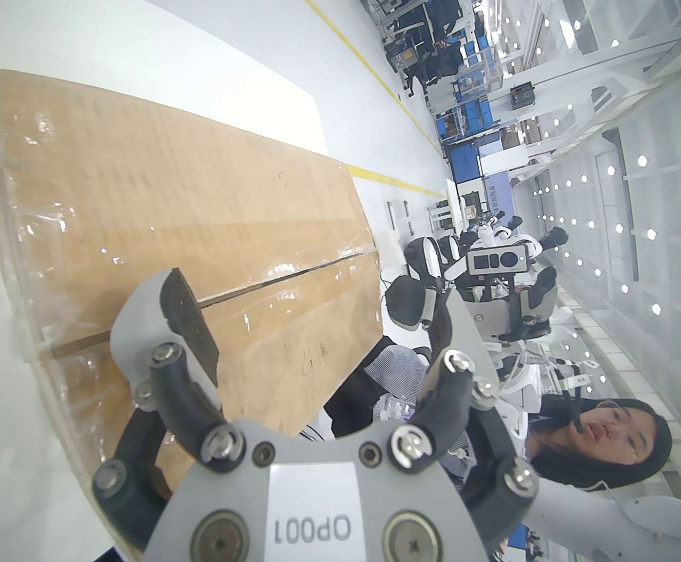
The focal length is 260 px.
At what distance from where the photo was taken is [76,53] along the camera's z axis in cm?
23.0

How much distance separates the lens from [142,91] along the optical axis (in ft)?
0.941

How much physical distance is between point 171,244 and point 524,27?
879.2 cm

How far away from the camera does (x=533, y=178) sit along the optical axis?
625.7cm

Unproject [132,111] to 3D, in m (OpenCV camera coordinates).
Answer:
(-0.099, -0.085, 0.124)

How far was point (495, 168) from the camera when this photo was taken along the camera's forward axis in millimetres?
6453

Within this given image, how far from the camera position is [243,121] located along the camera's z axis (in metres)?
0.418

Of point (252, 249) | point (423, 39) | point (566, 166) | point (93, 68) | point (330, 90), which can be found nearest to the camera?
point (252, 249)

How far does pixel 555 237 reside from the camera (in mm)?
2514

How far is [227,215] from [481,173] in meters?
8.044

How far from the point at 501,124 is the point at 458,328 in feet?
28.456

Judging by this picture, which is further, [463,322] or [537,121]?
[537,121]

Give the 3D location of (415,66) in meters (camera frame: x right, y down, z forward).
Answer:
(1.729, -3.934, 4.564)

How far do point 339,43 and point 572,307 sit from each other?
7012 mm

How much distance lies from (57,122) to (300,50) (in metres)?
2.414

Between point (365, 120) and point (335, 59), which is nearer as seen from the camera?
point (335, 59)

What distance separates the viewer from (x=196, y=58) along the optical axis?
35.5 centimetres

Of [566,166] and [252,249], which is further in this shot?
[566,166]

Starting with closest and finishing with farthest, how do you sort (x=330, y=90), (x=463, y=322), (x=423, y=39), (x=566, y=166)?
(x=463, y=322) → (x=330, y=90) → (x=423, y=39) → (x=566, y=166)

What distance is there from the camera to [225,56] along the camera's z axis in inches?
15.89

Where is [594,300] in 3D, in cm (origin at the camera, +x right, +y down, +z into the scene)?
(598.2, 52.9, 523.3)

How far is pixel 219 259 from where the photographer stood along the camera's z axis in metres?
0.155

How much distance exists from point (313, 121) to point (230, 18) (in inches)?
52.00
